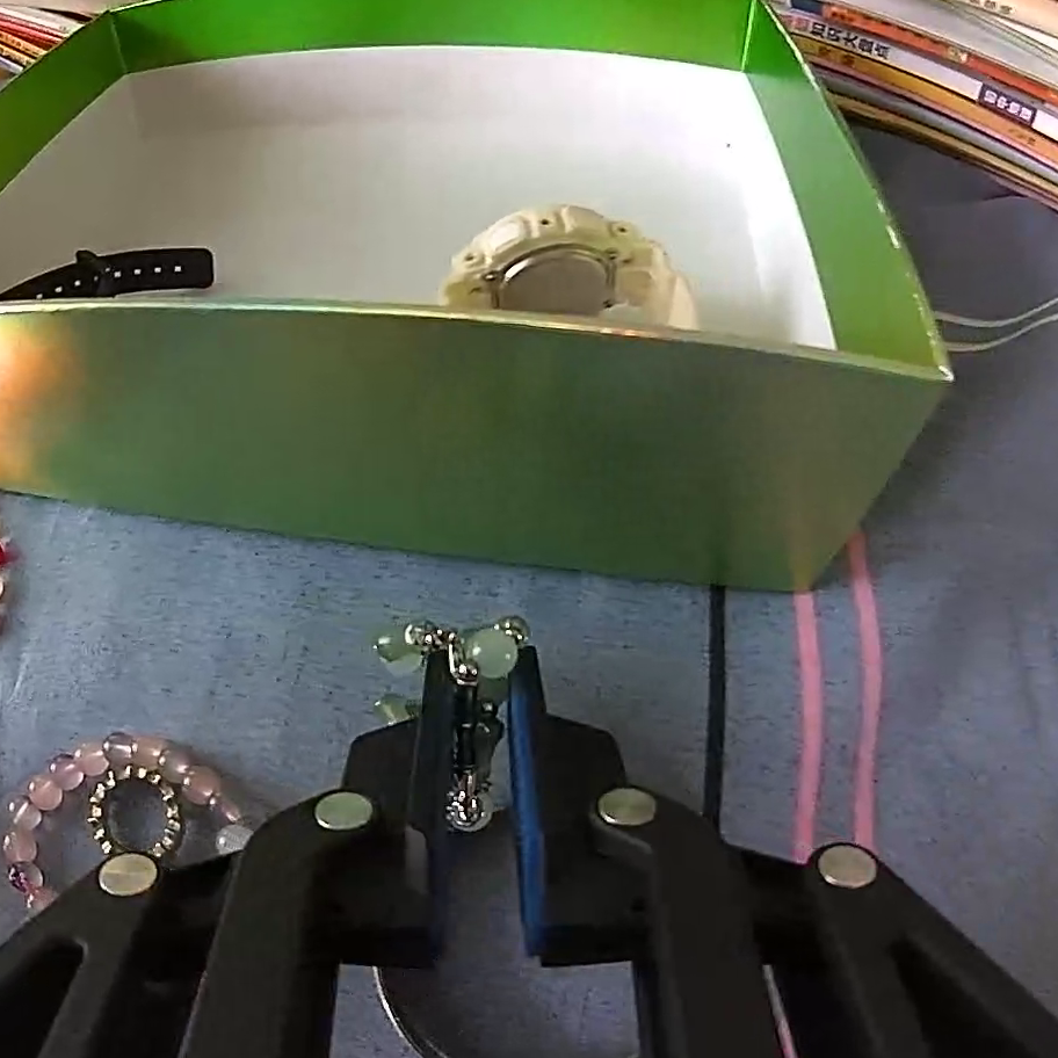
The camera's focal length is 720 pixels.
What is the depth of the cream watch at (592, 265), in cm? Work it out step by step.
Real span: about 5.6 cm
Edge pixels: (458, 252), (683, 275)
Apparent span = sqrt((683 - 458)^2 + (275 - 252)^2) = 226 px
Depth = focal length * real span / apparent span = 720 * 5.6 / 226 = 17.8 cm
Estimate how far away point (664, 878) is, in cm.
6.4
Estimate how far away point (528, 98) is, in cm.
25.4
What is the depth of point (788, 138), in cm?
17.8
